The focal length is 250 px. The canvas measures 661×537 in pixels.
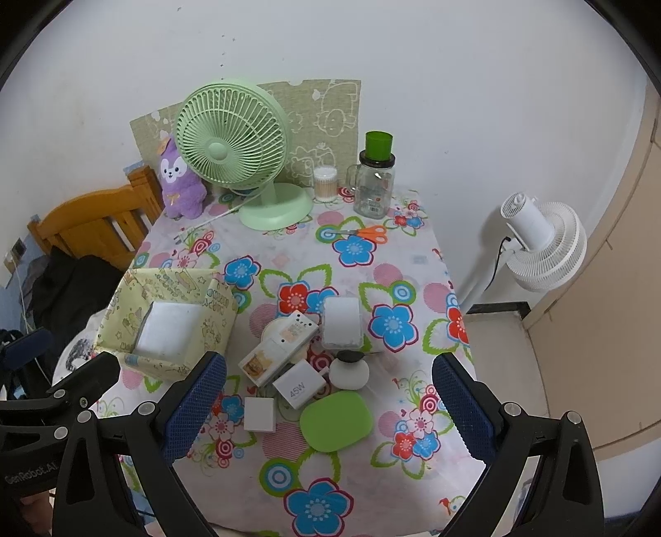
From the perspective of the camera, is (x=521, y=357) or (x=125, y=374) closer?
(x=125, y=374)

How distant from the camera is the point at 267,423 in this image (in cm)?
28.1

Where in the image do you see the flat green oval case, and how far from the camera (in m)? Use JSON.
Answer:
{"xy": [337, 421], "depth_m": 0.297}

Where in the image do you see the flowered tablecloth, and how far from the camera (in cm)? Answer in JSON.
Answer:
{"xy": [372, 474], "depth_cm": 25.4}

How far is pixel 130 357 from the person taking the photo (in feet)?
0.817

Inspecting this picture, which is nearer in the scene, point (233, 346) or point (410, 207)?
point (233, 346)

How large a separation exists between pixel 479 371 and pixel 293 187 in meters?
1.153

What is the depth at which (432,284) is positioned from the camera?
0.436 meters

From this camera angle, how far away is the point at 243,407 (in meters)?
0.313

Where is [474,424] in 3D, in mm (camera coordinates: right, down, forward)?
(51, 49, 68)

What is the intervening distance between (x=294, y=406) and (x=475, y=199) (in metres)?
0.733

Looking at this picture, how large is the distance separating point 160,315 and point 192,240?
0.204m

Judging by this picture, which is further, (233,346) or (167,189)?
(167,189)

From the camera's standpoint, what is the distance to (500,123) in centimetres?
44.8

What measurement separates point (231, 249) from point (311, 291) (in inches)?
7.95

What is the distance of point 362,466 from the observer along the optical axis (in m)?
0.262

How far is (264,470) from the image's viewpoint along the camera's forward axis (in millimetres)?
258

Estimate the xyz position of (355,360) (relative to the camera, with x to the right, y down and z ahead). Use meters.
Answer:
(0.037, 0.103, 0.327)

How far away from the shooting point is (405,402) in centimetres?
31.4
